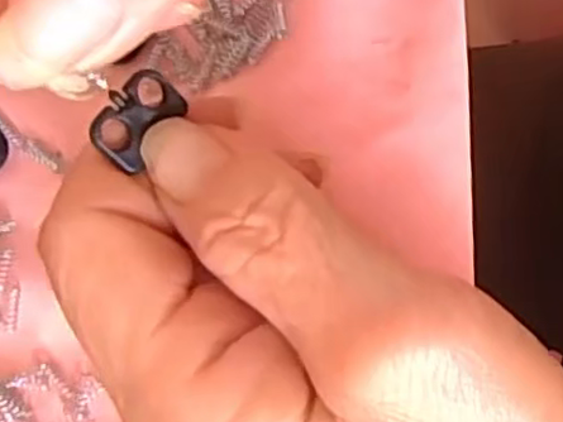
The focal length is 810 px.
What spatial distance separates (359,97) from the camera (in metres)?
0.212

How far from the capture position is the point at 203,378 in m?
0.124

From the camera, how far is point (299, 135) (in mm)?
209

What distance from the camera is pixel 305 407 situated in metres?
0.122

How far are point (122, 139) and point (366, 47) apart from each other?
92 mm

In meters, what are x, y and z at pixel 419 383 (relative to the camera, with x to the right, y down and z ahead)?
(0.020, 0.025, 0.116)

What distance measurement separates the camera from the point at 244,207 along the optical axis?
0.430ft

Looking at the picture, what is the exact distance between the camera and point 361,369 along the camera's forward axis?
115 millimetres

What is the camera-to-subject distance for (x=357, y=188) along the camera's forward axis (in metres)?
0.204

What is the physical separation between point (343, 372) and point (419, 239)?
88mm

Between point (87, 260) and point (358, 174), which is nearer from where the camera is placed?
point (87, 260)

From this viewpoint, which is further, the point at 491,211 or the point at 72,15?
the point at 491,211

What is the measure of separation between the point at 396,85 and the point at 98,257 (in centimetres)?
10.7

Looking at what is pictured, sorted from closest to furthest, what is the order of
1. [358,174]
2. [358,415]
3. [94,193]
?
[358,415] < [94,193] < [358,174]

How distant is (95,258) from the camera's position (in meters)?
0.133

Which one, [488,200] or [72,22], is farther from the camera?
[488,200]

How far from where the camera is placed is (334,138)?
0.684 feet

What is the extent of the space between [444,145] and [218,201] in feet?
0.297

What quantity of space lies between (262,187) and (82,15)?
3.8cm

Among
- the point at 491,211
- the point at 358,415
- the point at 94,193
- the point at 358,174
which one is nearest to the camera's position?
the point at 358,415

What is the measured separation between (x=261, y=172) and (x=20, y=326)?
0.097 meters

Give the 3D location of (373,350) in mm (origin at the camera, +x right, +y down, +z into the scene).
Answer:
(13, 20, 115)

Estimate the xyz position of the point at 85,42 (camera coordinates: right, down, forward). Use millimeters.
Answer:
(-31, -26, 135)
